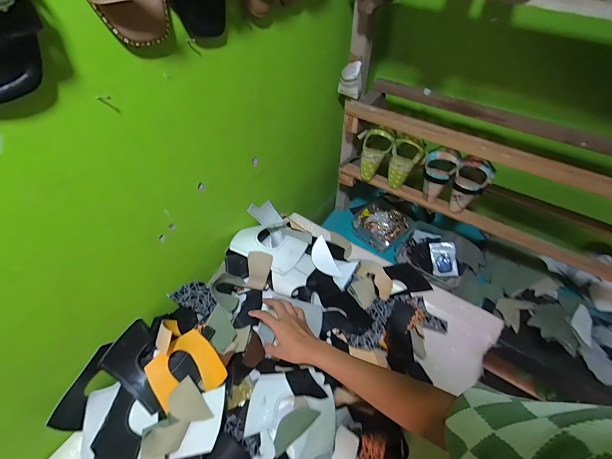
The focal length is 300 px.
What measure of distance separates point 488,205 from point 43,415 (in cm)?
129.8

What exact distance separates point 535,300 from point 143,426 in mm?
1008

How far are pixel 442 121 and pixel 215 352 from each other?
3.011ft

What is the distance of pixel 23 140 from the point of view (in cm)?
31.3

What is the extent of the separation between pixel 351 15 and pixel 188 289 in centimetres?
71.0

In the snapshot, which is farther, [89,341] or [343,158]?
[343,158]

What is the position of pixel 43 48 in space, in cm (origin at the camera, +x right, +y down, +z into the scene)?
(-25.5, -17.7, 29.3)

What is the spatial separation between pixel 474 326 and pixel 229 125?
690 mm

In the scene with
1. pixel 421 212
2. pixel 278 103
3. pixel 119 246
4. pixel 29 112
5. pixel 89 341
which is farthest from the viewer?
pixel 421 212

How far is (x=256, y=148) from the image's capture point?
66.6 cm

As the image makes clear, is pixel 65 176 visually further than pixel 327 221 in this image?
No

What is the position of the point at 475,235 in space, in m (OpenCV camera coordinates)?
(0.573, 0.020, 1.017)

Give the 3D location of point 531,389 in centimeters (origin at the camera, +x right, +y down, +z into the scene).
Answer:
(80.4, 56.9, 107.0)

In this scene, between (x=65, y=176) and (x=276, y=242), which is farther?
(x=276, y=242)

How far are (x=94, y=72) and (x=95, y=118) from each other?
0.051 meters

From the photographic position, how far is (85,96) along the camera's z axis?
34.2 cm

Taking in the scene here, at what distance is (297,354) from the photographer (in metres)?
0.521

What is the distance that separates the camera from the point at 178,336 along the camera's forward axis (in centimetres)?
62.6

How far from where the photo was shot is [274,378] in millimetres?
617

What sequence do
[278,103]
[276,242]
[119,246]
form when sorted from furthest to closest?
1. [276,242]
2. [278,103]
3. [119,246]

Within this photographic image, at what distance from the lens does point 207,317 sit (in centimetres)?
66.3

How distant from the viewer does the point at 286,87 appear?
658mm

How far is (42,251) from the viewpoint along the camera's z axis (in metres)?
0.380
